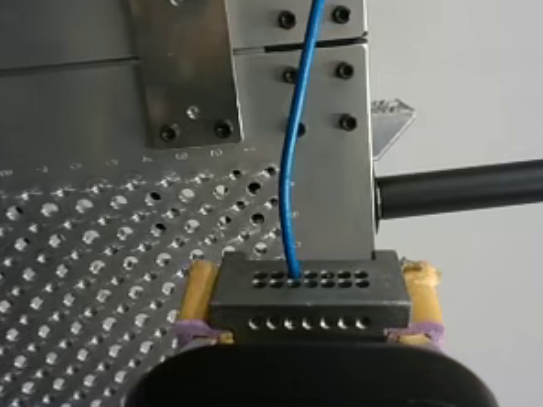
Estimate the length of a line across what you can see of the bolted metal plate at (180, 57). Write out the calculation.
Physical size ≈ 5.2 cm
Edge pixels: (137, 61), (232, 48)
Size in pixels = sqrt((232 - 137)^2 + (61 - 48)^2) = 96 px
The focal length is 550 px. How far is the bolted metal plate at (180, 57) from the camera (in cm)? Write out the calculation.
Distance = focal length * physical size / size in pixels = 550 * 5.2 / 96 = 29.8 cm
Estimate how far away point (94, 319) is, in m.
0.350
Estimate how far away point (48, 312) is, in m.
0.346
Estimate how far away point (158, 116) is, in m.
0.310
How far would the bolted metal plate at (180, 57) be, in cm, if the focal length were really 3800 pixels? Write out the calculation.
Distance = focal length * physical size / size in pixels = 3800 * 5.2 / 96 = 205.8 cm
